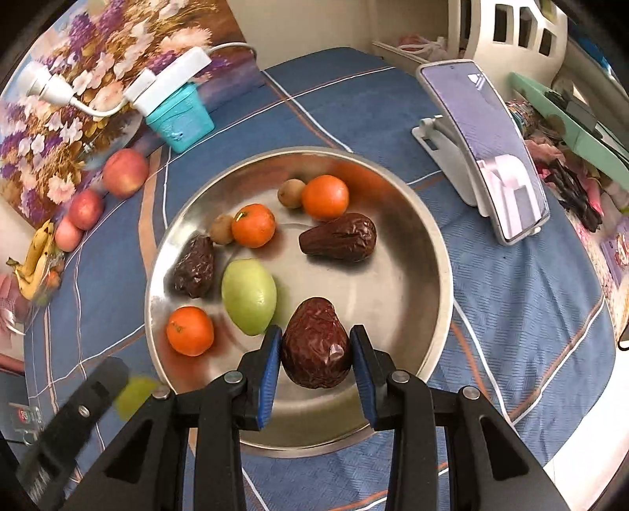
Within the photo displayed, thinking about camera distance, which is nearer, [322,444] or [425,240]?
[322,444]

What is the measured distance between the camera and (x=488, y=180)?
138 mm

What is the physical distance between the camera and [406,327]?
5.81 inches

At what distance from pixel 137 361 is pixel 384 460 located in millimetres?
243

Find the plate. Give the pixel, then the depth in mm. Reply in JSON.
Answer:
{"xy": [413, 275], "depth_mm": 155}

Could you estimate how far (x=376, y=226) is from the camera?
17.7 cm

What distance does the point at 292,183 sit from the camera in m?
0.19

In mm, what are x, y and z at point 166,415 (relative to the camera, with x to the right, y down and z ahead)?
(-46, 45, 55)

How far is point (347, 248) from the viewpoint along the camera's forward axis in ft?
0.52

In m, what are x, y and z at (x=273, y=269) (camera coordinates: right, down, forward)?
(-0.032, 0.000, 0.190)

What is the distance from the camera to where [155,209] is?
242 millimetres

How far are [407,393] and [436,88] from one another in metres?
0.20

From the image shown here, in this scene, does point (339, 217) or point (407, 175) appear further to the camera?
point (407, 175)

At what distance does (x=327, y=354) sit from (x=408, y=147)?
0.21 metres

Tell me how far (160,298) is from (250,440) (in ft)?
0.45

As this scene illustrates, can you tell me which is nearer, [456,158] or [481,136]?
[481,136]

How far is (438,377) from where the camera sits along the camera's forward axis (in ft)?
0.44

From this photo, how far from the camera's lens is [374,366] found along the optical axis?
0.09 m

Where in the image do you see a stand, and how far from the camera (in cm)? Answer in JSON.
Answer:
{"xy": [452, 164], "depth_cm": 18.4}

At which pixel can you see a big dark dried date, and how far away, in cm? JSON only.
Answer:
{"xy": [317, 348], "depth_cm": 10.1}
